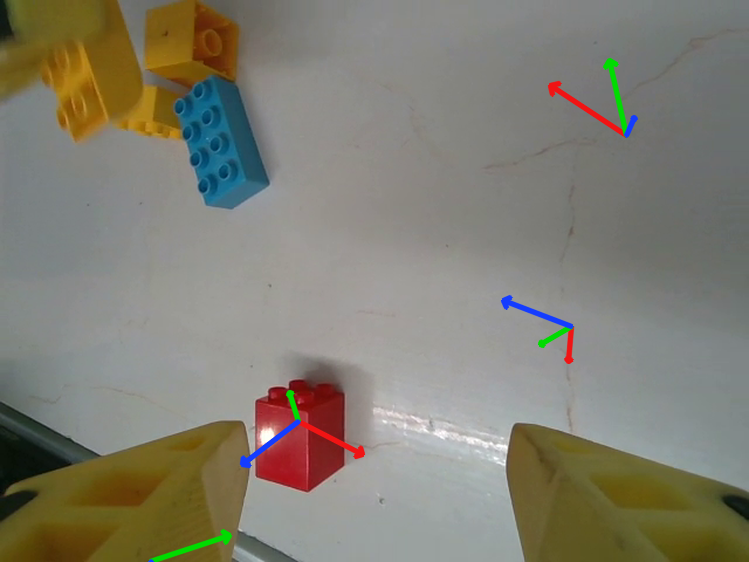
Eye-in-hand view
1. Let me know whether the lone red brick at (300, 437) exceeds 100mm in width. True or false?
false
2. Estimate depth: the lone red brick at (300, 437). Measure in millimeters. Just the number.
208
